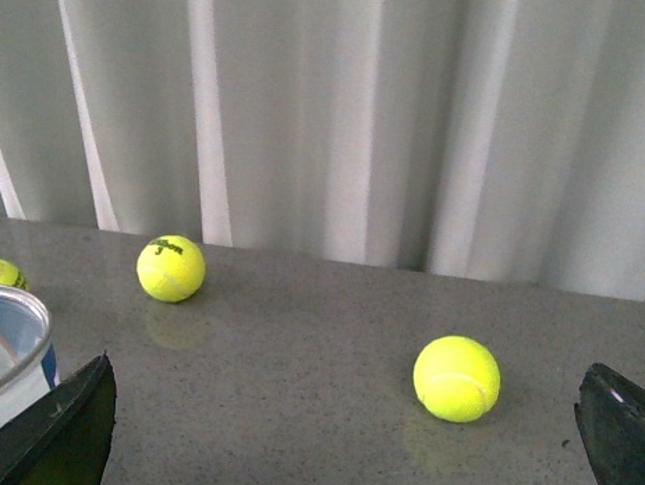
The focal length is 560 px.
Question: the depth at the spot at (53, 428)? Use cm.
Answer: ~8 cm

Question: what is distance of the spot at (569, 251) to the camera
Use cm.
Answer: ~66 cm

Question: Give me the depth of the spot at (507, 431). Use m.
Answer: ~0.45 m

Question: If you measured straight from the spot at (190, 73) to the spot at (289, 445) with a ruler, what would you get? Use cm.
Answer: ~41 cm

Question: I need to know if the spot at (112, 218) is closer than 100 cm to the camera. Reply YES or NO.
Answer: YES

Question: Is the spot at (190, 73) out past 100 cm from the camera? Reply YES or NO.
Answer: NO

